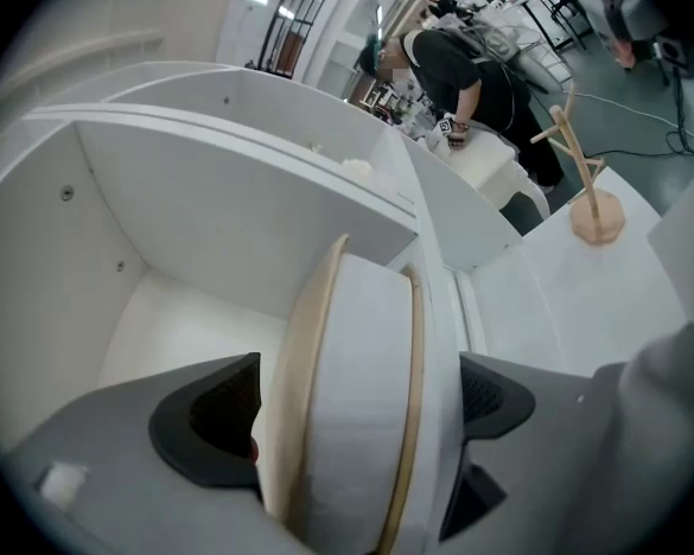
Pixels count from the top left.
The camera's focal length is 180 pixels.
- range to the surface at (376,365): 64 millimetres
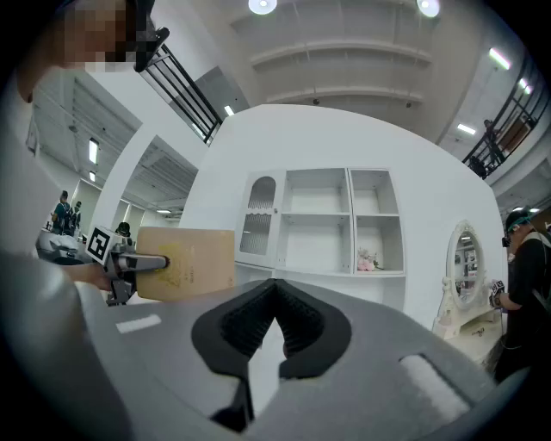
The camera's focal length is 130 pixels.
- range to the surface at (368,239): 760 millimetres
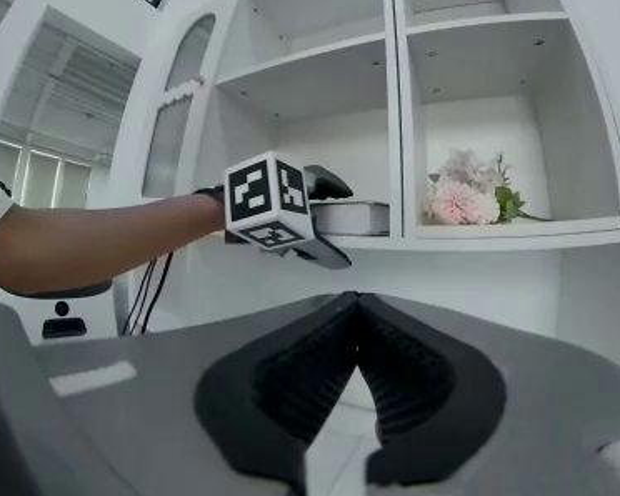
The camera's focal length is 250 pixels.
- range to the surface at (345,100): 492 millimetres
